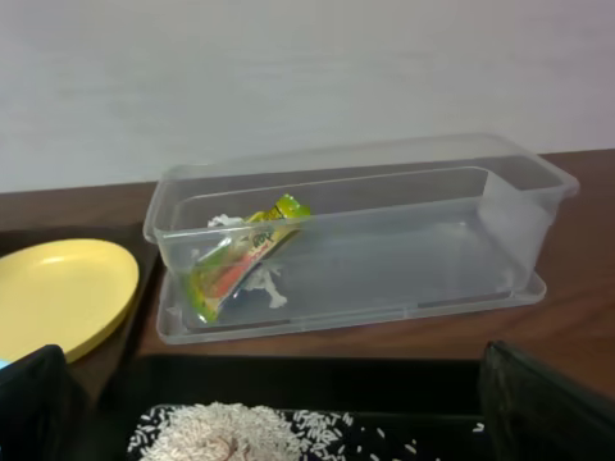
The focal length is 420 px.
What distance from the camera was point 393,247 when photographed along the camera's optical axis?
1.386 ft

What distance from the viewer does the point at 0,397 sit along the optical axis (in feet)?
0.229

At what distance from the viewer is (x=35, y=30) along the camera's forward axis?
1.600 feet

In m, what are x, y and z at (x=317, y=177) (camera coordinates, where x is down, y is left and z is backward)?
(-0.052, -0.008, -0.410)

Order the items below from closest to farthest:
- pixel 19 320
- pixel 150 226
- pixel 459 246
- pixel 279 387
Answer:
pixel 279 387 → pixel 150 226 → pixel 19 320 → pixel 459 246

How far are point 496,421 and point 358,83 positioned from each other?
523 mm

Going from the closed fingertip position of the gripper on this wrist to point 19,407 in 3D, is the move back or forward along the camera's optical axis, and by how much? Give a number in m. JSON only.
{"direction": "back", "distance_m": 0.019}

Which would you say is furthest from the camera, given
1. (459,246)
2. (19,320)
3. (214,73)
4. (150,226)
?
(214,73)

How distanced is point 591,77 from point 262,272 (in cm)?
52.7

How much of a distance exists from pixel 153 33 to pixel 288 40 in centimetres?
17.1

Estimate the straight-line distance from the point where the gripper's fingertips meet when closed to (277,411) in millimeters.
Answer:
195

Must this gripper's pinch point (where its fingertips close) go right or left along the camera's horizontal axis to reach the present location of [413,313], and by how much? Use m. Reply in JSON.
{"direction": "right", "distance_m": 0.095}

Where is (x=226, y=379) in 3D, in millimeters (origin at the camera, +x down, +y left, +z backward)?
(98, 54, -270)

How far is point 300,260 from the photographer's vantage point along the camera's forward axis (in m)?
0.354

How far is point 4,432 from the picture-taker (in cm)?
7.2

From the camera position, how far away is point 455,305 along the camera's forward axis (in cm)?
35.7

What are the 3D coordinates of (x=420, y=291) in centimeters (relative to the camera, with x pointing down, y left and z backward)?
(5.2, -9.6, -36.9)

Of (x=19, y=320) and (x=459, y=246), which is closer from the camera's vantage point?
(x=19, y=320)

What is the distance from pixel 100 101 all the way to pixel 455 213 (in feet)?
1.537

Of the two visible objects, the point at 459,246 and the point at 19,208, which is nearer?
the point at 459,246

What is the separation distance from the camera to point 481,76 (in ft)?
1.859

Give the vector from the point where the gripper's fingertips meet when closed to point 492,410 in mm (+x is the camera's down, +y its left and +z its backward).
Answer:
(4, -49, 3)

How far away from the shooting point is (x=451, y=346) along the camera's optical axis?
12.65 inches

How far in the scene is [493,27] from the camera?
0.538m

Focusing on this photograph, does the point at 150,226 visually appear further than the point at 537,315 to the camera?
No

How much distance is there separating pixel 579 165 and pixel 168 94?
0.562 meters

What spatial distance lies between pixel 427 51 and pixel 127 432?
1.746 ft
